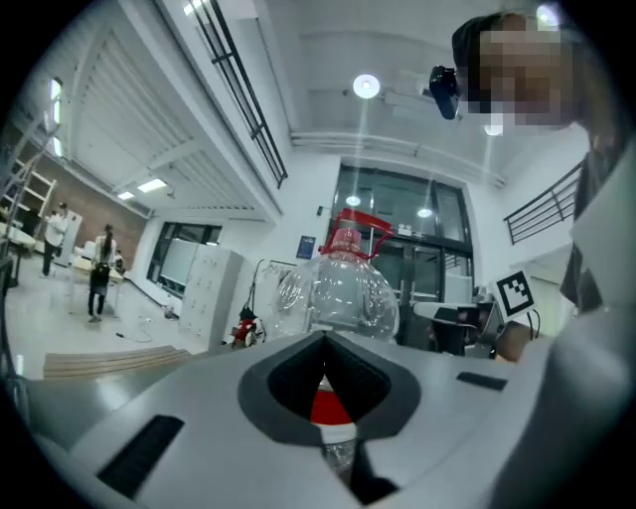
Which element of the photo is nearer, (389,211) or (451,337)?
(451,337)

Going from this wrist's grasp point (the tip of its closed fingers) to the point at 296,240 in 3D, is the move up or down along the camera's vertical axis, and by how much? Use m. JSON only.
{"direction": "up", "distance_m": 0.400}

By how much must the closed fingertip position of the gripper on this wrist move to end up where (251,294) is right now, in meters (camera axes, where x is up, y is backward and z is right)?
(-0.609, -2.390, -1.251)

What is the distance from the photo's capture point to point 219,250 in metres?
2.550

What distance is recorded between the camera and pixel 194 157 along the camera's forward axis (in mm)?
1658

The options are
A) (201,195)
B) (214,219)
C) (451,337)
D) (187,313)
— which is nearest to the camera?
(451,337)

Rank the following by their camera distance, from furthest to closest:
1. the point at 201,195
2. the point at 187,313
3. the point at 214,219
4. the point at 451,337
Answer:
1. the point at 214,219
2. the point at 201,195
3. the point at 187,313
4. the point at 451,337

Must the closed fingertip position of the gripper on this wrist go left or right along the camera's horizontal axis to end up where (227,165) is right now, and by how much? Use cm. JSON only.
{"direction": "left", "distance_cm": 118.0}

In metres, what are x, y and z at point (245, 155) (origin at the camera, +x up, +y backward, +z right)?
(1.368, -1.672, -1.017)

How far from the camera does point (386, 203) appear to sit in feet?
10.995

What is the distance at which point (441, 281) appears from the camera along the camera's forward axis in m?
2.739

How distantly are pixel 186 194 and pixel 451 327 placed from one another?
4520 mm

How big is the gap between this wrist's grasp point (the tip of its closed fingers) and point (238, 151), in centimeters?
228.9

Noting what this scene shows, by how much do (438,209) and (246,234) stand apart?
464.8 centimetres

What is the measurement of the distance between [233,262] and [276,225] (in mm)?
1167

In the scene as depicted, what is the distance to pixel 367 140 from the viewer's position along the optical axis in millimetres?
3091

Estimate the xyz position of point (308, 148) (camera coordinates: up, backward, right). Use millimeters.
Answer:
(3004, -3623, -369)

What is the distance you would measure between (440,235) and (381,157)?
2.446m

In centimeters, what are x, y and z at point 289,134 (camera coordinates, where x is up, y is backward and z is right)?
(319.8, -324.6, -83.8)

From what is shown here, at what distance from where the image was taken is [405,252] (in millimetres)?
2937

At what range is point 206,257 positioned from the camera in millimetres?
2523

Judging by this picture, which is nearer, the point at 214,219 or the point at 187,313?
the point at 187,313

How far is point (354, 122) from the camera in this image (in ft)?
9.431

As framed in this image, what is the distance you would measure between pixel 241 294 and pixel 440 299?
409.0 centimetres

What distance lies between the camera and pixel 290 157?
3.578 m

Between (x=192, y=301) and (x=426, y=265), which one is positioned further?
(x=426, y=265)

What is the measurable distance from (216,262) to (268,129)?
2.660 metres
